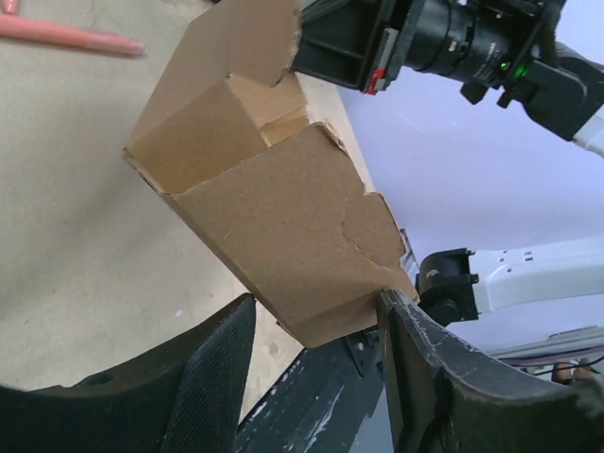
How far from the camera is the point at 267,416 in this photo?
1.093 feet

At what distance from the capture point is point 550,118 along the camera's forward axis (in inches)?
12.61

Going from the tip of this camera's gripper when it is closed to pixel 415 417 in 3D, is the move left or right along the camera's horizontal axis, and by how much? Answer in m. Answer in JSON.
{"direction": "right", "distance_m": 0.021}

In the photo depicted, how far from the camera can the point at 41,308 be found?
0.736 feet

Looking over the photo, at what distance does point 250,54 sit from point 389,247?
7.8 cm

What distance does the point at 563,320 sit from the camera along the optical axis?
698mm

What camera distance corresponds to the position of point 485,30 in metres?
0.305

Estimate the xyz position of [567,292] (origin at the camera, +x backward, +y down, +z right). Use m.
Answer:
(-0.418, 0.073, 0.294)

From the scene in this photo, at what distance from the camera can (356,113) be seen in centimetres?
78.7

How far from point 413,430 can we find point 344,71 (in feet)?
0.888

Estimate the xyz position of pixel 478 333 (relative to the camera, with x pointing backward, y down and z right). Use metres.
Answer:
(-0.776, 0.215, 0.354)

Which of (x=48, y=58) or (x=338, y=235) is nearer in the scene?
(x=338, y=235)

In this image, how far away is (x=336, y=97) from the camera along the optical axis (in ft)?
2.356

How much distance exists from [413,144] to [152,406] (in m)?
0.746

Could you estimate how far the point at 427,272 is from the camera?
48.6 cm

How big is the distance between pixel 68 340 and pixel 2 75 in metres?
0.153

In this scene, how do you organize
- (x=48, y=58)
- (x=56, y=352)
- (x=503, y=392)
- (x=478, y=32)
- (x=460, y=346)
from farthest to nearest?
(x=478, y=32) > (x=48, y=58) > (x=56, y=352) > (x=460, y=346) > (x=503, y=392)

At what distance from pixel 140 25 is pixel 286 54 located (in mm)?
284

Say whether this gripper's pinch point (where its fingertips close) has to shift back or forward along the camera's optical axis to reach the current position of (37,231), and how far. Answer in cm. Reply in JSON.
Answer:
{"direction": "forward", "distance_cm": 8.6}

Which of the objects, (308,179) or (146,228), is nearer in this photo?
(308,179)

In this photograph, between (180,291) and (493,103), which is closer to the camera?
(180,291)

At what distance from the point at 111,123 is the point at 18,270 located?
12.3 centimetres

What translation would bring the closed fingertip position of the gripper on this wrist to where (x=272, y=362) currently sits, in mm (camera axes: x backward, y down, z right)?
(-214, 95, -33)

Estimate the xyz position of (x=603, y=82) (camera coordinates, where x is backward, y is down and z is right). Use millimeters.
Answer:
(-302, -117, 244)

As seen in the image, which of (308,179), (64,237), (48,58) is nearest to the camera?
(308,179)

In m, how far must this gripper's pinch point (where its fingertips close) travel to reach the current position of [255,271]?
0.029

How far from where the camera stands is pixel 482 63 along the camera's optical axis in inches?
12.46
